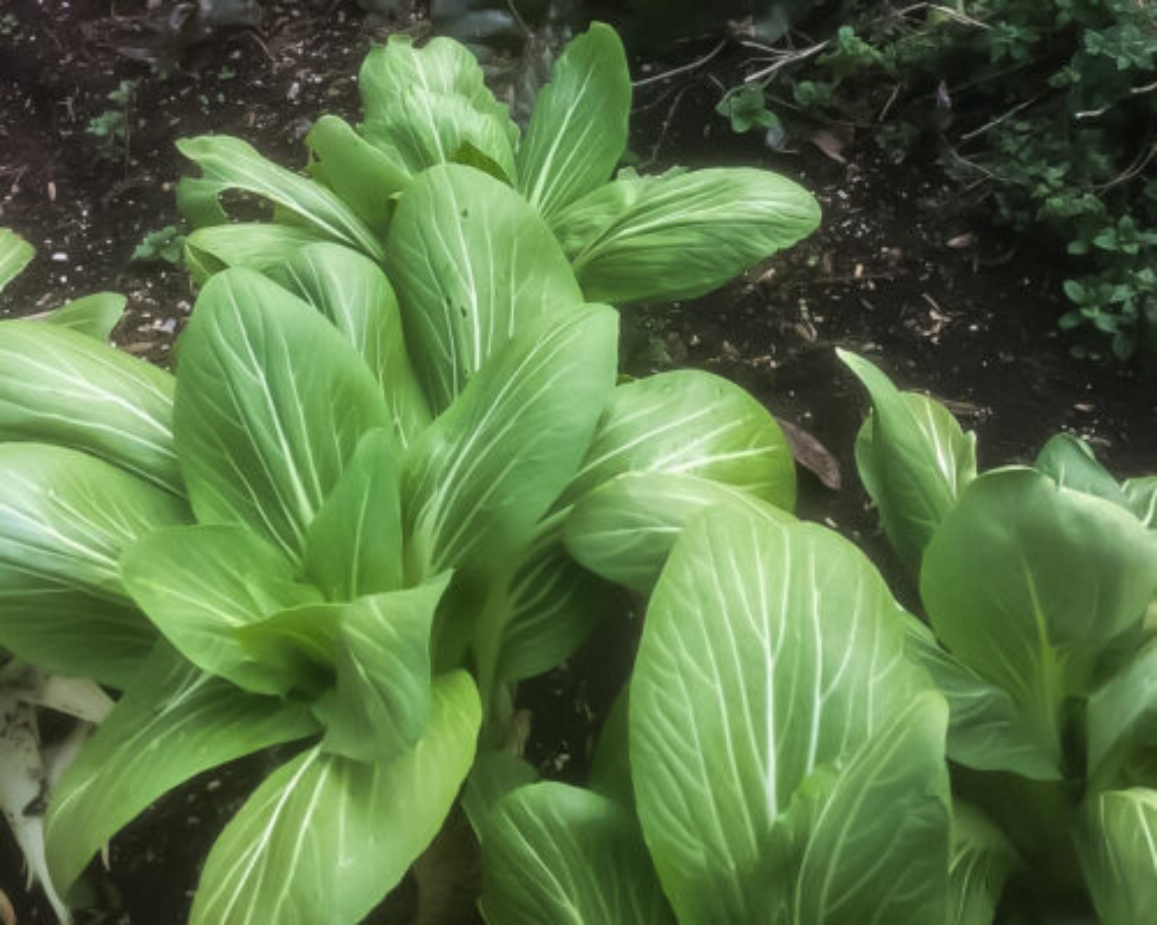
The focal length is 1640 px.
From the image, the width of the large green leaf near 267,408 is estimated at 96 mm.
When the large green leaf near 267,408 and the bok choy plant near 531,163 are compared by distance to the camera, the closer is the large green leaf.
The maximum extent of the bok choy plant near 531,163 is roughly 358 mm.
